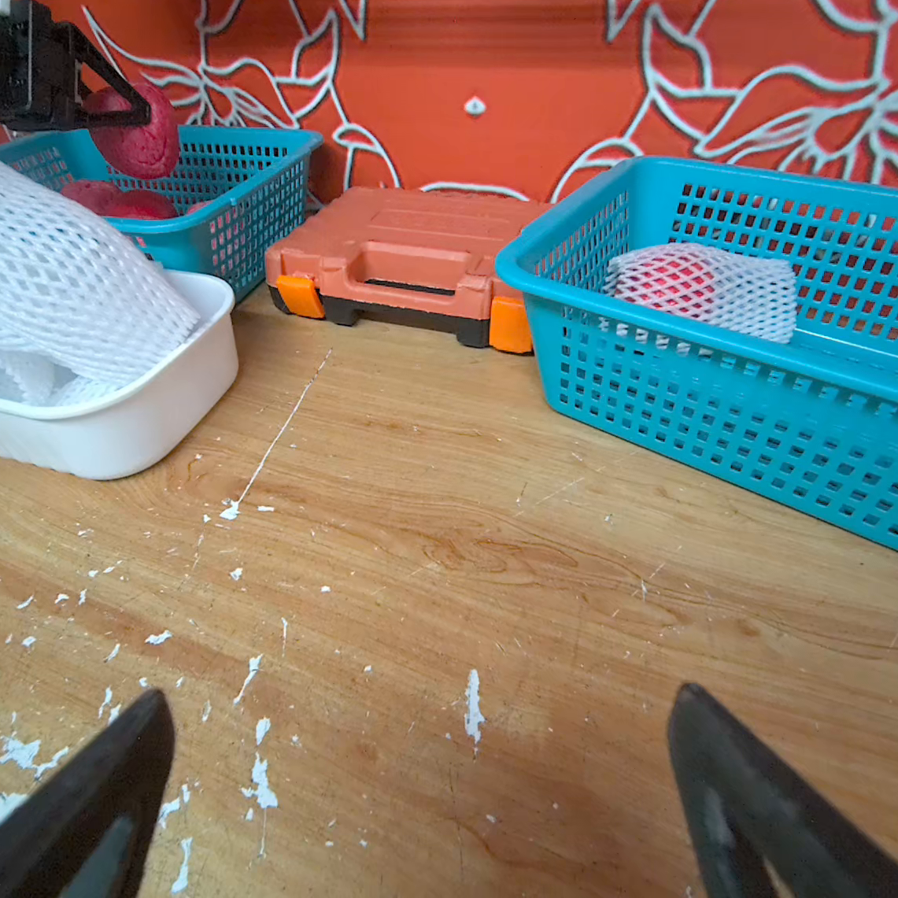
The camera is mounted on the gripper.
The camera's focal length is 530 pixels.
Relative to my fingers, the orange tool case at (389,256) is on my left.
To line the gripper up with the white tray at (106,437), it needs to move 7.5 inches left.
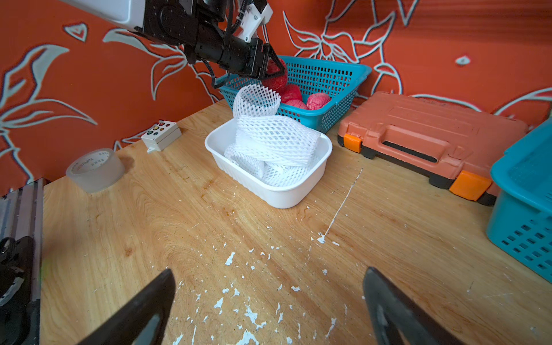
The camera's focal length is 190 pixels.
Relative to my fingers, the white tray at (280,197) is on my right.
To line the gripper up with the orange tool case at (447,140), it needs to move 11.8 inches right.
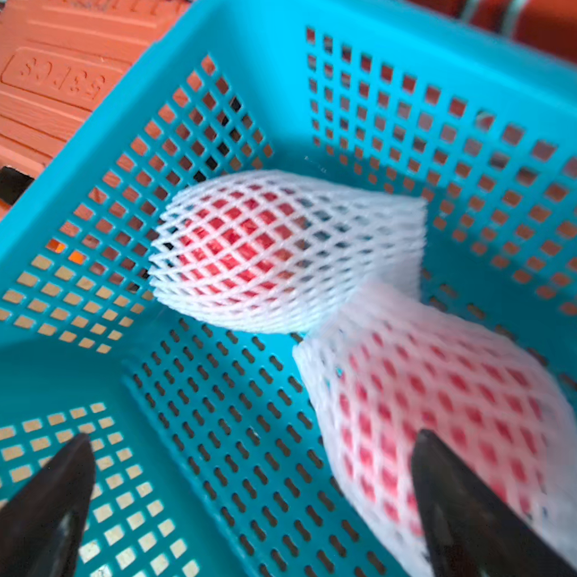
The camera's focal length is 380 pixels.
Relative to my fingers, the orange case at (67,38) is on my left.
